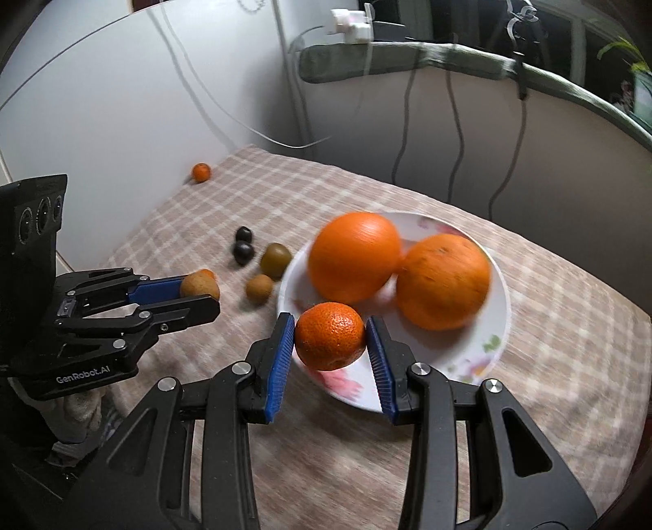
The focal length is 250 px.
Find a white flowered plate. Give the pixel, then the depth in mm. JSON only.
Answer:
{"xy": [494, 347], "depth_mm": 134}

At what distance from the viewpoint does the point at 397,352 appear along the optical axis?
0.09 metres

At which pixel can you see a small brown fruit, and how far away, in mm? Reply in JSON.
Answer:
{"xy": [199, 285], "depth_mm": 144}

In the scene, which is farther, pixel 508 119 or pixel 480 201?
pixel 480 201

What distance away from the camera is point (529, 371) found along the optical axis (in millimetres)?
139

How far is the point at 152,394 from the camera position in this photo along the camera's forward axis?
0.186 feet

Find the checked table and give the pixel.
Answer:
(571,326)

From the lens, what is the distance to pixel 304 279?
0.673 ft

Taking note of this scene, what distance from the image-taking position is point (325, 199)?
1.056 ft

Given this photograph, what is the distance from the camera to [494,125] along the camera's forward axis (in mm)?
270

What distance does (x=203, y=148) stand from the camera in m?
0.43

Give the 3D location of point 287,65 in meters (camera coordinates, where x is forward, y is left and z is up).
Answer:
(0.455, 0.095, 0.446)

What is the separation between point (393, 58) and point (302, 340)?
0.43 meters

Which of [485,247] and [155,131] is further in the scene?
[155,131]

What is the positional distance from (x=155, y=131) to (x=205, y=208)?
7.76 inches

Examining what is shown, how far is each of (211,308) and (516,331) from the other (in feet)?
0.78

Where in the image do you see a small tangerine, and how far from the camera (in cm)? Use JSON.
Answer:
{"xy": [329, 334], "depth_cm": 11.0}

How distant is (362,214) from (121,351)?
17.7 centimetres

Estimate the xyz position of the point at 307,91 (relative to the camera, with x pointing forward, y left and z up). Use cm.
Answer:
(47.7, 4.7, 37.6)

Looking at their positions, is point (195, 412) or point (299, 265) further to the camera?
point (299, 265)

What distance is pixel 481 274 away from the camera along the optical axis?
0.14 m
